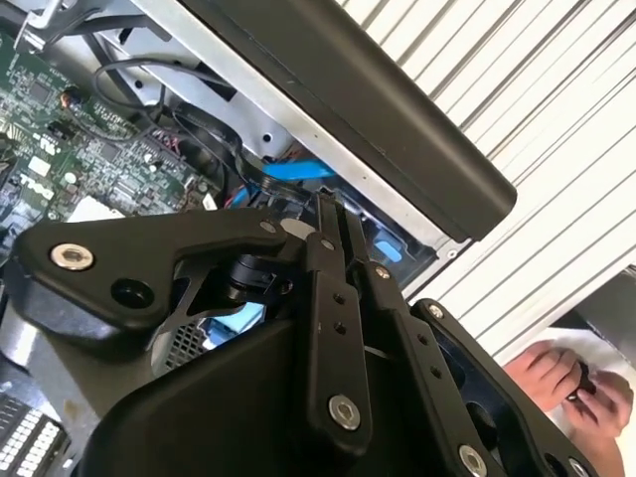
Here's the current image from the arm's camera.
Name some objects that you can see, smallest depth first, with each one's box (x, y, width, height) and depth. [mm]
1. black cable: [69, 15, 87, 21], 188 mm
2. black cable: [91, 58, 141, 53], 210 mm
3. black cable: [65, 107, 91, 37], 299 mm
4. black cable: [171, 110, 63, 94], 313 mm
5. green circuit board: [0, 35, 217, 223], 314 mm

